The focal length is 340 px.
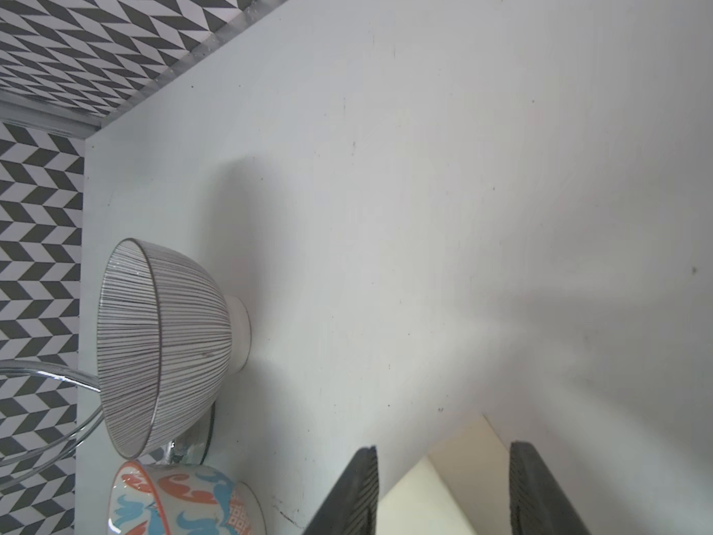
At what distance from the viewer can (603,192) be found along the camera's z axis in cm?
10.0

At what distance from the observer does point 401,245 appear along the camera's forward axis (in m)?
0.154

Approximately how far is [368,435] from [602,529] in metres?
0.095

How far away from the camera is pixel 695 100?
0.278ft

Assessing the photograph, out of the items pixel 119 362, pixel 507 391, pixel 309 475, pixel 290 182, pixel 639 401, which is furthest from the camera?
pixel 119 362

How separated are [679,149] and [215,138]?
29.6cm

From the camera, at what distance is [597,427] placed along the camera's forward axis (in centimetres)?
9.9

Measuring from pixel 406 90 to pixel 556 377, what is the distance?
12.8 cm

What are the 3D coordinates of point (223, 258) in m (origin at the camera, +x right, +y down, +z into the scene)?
(-0.095, -0.007, 0.267)

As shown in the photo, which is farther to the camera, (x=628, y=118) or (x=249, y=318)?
(x=249, y=318)

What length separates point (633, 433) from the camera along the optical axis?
9.3cm

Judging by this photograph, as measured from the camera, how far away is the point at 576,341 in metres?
0.104

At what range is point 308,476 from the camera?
191mm

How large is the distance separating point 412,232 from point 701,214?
9.7 cm

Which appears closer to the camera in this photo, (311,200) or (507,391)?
(507,391)

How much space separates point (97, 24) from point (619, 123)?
42.9 cm

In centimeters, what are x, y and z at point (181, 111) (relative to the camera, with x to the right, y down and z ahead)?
(-16.0, -13.6, 34.1)

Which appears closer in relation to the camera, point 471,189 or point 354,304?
point 471,189

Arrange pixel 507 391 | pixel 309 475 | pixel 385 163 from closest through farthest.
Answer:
pixel 507 391, pixel 385 163, pixel 309 475

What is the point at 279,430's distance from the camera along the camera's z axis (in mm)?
209

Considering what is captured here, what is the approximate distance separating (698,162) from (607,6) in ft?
0.184

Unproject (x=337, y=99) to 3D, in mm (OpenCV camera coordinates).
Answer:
(-9, -86, 190)

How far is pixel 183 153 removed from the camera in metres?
0.334
